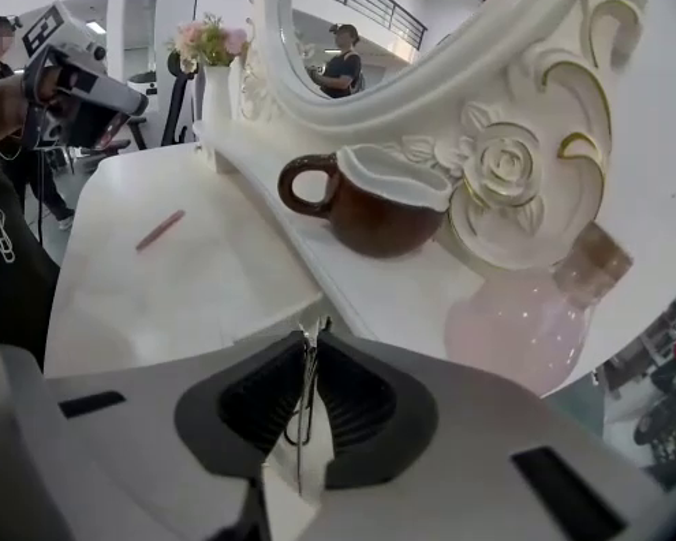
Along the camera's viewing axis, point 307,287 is 254 millimetres out.
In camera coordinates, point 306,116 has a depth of 248 millimetres.
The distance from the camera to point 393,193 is 120 millimetres.
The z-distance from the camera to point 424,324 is 138 millimetres.
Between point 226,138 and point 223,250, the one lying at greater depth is point 226,138.
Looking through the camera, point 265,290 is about 236 millimetres away.
